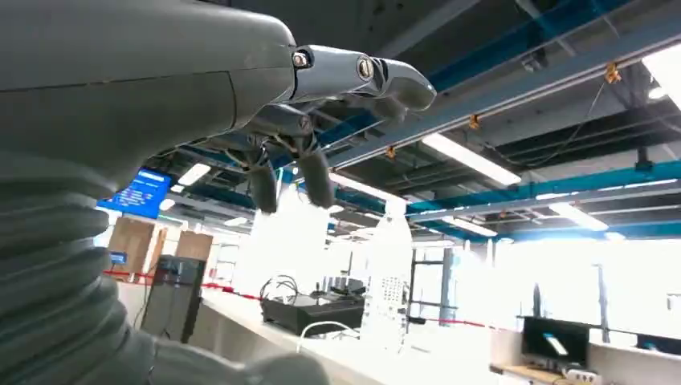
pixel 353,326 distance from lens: 49.6 cm.
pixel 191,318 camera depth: 94.2 cm.
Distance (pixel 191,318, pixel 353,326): 64.2 cm.
